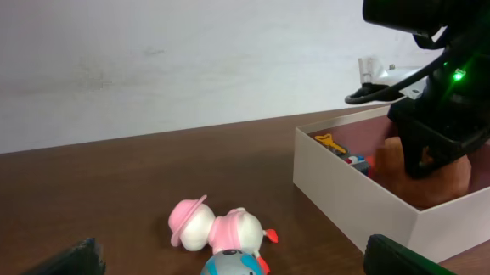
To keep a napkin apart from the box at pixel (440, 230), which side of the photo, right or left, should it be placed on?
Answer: left
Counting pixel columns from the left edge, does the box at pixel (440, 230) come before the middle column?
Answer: no
